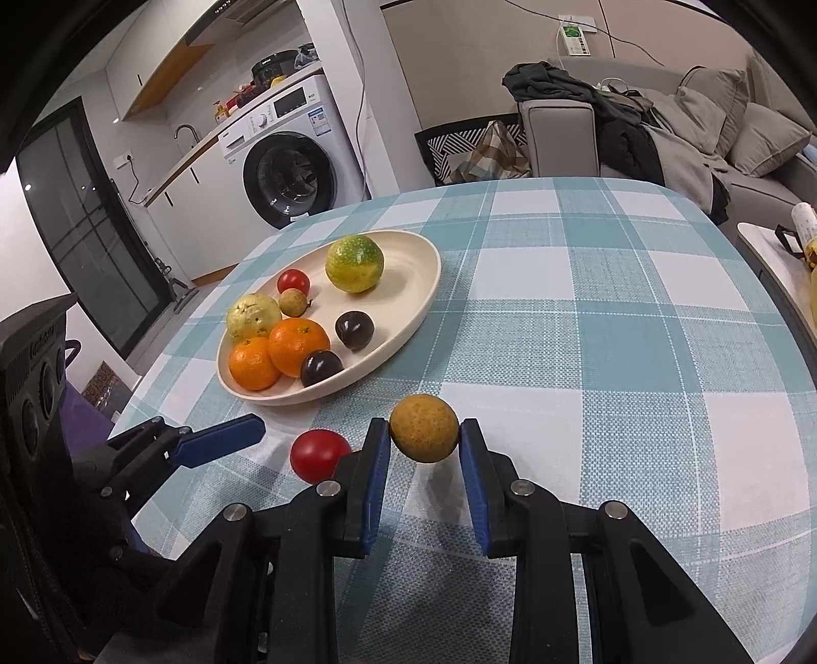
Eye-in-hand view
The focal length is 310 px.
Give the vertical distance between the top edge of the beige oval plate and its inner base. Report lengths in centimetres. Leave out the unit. 2.4
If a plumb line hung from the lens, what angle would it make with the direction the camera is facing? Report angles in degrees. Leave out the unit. 51
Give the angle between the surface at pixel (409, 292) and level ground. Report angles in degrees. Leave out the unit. 8
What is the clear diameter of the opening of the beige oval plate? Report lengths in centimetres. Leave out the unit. 18.6
